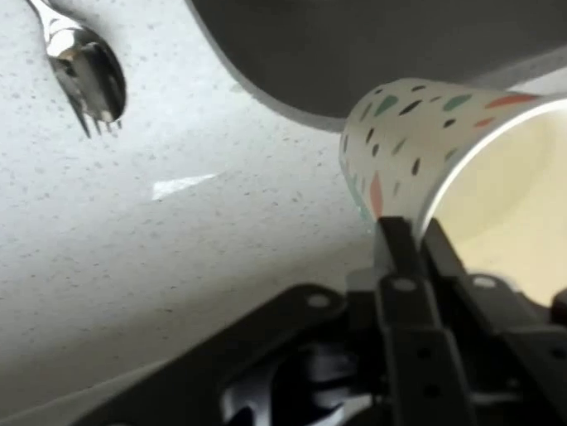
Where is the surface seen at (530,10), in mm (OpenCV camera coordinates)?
(170, -139, 408)

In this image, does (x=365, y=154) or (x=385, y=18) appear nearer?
(x=365, y=154)

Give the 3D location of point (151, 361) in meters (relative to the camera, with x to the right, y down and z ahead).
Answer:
(-0.103, 0.115, 0.479)

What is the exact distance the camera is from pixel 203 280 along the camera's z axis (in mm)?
427

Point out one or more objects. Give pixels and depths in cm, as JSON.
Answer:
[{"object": "tapered off-white paper cup", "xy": [516, 186], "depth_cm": 22.6}]

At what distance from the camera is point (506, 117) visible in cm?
15.2

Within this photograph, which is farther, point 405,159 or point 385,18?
point 385,18

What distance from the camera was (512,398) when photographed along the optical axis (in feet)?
0.318

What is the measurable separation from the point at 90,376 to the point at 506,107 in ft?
1.358

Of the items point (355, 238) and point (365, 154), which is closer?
point (365, 154)

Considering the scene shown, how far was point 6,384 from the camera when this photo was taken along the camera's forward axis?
47.4cm

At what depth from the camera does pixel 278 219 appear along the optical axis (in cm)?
39.9

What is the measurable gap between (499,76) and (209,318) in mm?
262

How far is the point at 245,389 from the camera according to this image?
10.0cm

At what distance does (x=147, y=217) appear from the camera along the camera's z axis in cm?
38.3

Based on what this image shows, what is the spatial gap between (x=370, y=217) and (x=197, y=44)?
0.529 ft

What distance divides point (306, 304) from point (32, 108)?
25.8 cm

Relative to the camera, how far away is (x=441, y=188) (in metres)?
0.150
